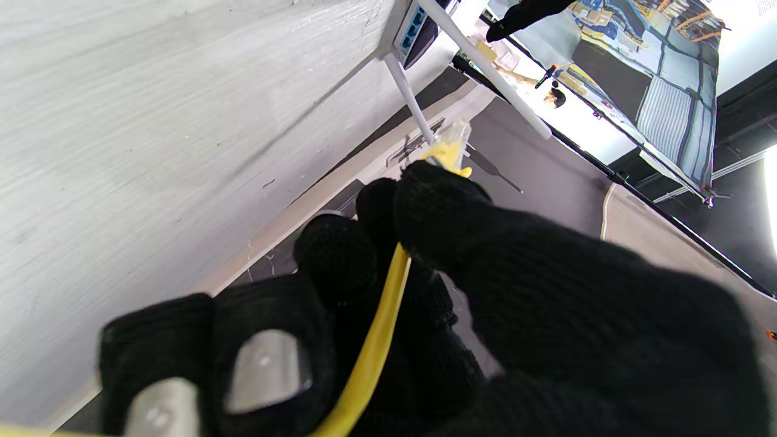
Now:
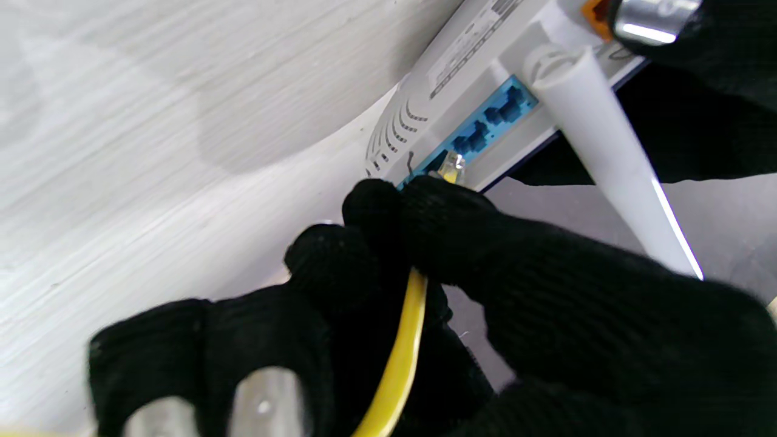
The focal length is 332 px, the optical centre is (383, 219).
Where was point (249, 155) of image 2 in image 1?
[80, 147]
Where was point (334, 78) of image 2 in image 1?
[177, 74]
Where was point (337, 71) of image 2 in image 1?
[180, 67]
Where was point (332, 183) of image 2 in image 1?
[193, 211]
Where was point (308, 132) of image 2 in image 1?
[153, 133]
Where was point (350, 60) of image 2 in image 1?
[192, 59]
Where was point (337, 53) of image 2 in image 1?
[177, 47]
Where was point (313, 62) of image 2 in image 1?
[151, 49]
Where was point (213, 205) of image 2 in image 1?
[32, 211]
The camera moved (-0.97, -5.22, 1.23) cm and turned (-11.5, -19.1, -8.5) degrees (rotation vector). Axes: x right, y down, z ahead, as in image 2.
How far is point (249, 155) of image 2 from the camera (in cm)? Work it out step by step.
In image 1: (80, 147)
Lens distortion: small
Without the rotation = (80, 147) rotated by (11.5, 19.1, 8.5) degrees = (243, 64)
Parallax in y = 64 - 155 = -91 px
Pixels from centre = 64 - 219 = -155 px
Depth = (focal length * move down - pixels from centre * move ahead) / parallax = (332 * (-5.22) - (-155) * 1.23) / (-91) = (-1733.04 - (-190.65)) / (-91) = -1542.39 / (-91) = 16.9 cm
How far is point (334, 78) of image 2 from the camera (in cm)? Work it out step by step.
In image 1: (177, 74)
Lens distortion: small
Without the rotation = (177, 74) rotated by (11.5, 19.1, 8.5) degrees = (320, -10)
Parallax in y = -10 - 78 = -88 px
Pixels from centre = -10 - 219 = -229 px
Depth = (focal length * move down - pixels from centre * move ahead) / parallax = (332 * (-5.22) - (-229) * 1.23) / (-88) = (-1733.04 - (-281.67)) / (-88) = -1451.37 / (-88) = 16.5 cm
